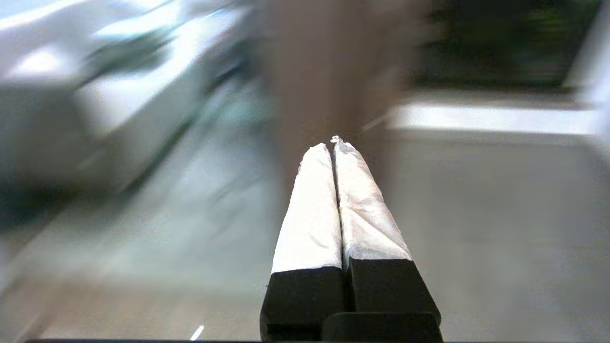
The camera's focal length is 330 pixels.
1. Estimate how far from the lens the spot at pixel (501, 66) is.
Around 2.081 m
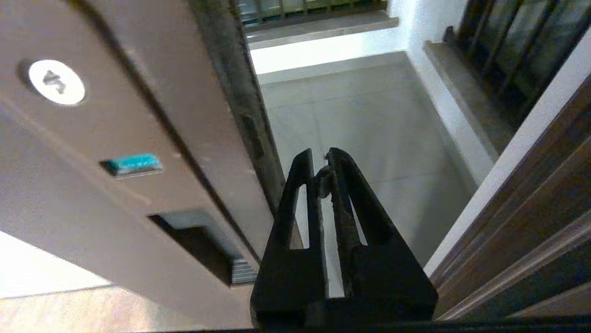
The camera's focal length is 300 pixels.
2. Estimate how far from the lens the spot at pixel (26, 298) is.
Around 1.185 m
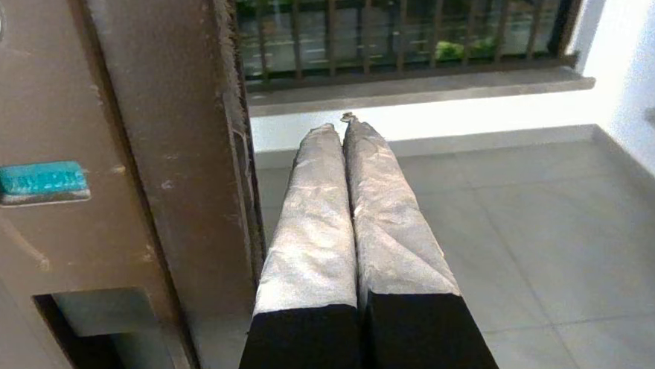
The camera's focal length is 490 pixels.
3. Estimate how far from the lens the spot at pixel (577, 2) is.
Around 1.938 m
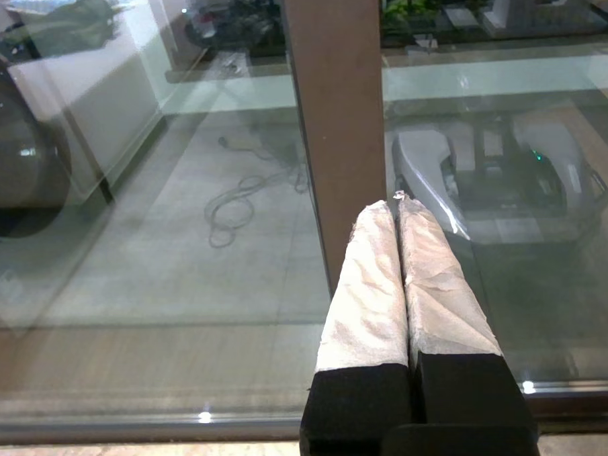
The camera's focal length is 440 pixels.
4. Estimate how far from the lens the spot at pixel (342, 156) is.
Around 0.421 m
